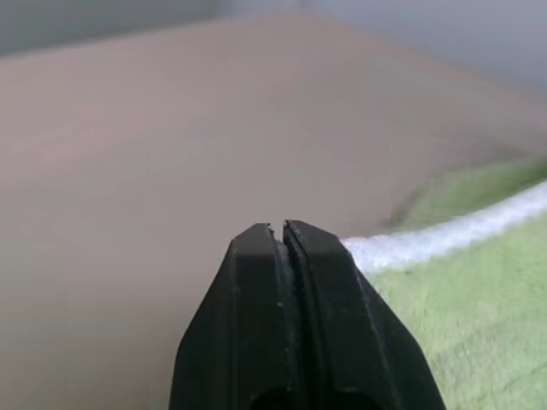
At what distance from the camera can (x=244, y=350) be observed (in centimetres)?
6.2

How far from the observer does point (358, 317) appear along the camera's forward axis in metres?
0.067

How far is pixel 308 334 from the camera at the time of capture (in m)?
0.067

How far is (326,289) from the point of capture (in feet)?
0.232

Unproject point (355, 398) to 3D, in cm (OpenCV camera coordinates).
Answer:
(1.0, 2.3, 5.9)

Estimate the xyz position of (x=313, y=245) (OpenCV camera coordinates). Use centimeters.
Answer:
(0.6, 0.7, 8.1)

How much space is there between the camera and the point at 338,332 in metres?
0.065

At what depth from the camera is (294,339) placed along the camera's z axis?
0.066 meters

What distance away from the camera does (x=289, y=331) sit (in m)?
0.066

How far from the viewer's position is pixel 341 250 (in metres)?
0.080

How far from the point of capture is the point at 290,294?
73 millimetres
